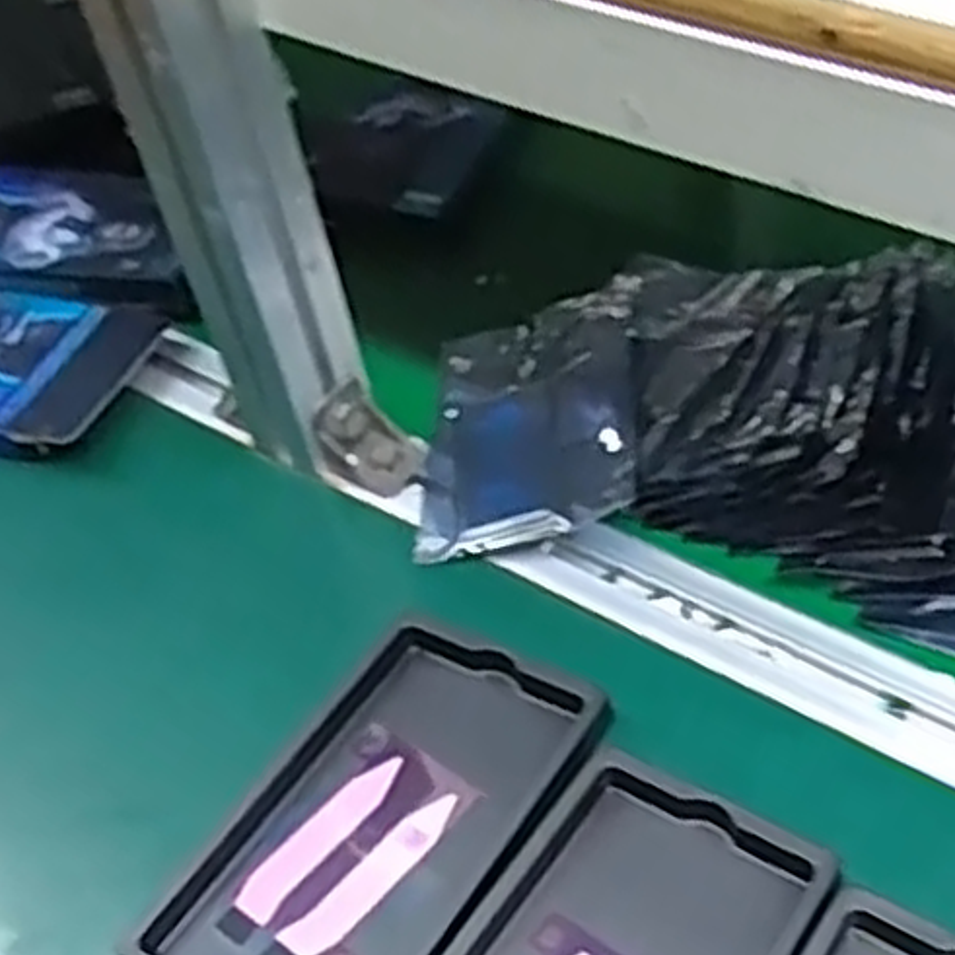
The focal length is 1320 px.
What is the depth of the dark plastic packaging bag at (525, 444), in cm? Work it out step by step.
Edge pixels: (609, 294), (417, 562)
Real size ≈ 14.3 cm
Apparent size = √((609 − 417)² + (562 − 294)²) = 330 px
Distance = focal length × real size / apparent size = 1320 × 14.3 / 330 = 57.2 cm
